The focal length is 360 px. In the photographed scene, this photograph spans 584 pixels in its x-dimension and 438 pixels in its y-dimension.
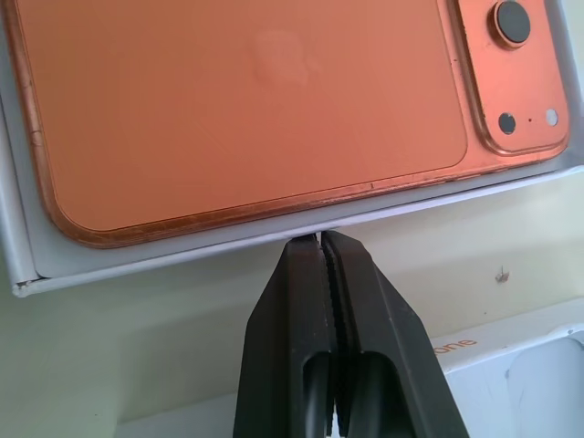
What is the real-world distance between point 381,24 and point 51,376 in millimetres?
132

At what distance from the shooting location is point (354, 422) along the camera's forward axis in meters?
0.06

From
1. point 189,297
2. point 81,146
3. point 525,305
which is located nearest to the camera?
point 81,146

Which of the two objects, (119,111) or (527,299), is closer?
(119,111)

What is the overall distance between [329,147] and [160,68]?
0.148 feet

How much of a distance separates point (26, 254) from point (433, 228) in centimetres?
12.0

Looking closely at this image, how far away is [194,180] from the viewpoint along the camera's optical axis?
84 mm

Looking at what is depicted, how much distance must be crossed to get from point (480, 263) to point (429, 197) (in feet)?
0.14

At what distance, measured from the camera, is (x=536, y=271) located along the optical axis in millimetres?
141

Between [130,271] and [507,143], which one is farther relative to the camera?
[507,143]

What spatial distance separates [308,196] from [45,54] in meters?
0.07

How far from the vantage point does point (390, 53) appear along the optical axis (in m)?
0.10

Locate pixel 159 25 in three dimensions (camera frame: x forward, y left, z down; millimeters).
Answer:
(85, 31, -46)

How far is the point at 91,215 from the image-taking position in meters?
0.08

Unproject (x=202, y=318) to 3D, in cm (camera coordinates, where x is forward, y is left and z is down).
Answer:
(10.2, 2.4, 2.9)

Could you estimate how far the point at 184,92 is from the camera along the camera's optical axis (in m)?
0.09

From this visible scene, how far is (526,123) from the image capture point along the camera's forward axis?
11.5 centimetres

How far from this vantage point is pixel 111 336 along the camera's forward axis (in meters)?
0.10

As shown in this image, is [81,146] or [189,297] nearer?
[81,146]

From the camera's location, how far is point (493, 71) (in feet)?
0.36

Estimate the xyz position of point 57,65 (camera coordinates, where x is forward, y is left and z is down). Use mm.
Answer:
(79, 51, -34)

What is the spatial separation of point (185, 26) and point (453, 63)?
7.7cm

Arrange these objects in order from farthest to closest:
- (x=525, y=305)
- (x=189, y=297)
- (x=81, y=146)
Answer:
(x=525, y=305)
(x=189, y=297)
(x=81, y=146)
